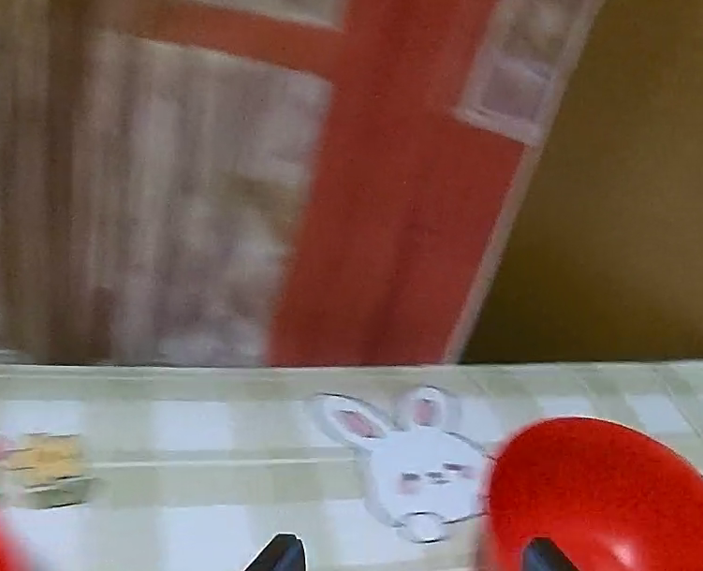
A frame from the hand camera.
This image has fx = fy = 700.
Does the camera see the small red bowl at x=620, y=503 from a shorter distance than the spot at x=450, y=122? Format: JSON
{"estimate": true}
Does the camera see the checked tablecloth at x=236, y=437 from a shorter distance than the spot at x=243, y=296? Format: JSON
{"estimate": true}
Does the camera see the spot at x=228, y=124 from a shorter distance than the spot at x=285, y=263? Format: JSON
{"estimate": true}
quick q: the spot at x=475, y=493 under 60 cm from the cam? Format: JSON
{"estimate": true}
